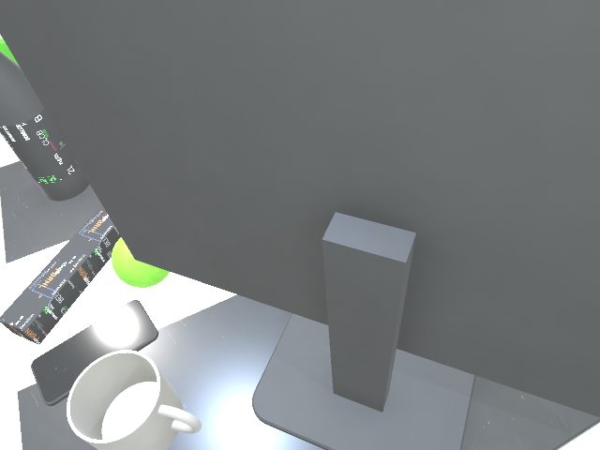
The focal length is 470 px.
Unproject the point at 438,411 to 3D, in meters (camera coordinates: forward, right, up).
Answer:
(0.488, 0.144, -0.194)

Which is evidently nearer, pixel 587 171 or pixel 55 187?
pixel 587 171

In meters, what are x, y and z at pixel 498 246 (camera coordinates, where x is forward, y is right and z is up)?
(0.282, 0.119, -0.013)

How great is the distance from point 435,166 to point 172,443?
1.363 ft

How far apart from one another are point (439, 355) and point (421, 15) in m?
0.301

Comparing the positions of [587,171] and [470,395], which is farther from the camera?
[470,395]

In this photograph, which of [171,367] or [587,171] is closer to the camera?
[587,171]

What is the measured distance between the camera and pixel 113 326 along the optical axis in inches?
23.06

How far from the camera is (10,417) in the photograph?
4.451 ft

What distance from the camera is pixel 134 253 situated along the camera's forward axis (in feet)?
1.677

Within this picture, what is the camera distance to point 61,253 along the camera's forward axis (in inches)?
24.89

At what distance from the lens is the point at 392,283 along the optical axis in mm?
308

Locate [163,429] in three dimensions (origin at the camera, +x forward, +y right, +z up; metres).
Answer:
(0.473, -0.137, -0.206)

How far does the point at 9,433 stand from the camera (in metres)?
1.327

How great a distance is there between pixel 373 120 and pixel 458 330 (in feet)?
0.658

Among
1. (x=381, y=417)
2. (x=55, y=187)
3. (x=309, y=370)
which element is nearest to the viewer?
(x=381, y=417)

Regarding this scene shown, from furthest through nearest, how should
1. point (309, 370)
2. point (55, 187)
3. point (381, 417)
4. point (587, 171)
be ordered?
point (55, 187), point (309, 370), point (381, 417), point (587, 171)

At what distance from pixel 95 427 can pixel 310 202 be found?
1.191 feet

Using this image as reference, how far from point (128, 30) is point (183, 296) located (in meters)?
0.405

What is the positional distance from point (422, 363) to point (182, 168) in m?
0.343

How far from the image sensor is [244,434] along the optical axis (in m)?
0.499

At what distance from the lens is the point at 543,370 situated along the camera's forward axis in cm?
36.2

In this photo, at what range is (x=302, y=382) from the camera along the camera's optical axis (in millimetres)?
520
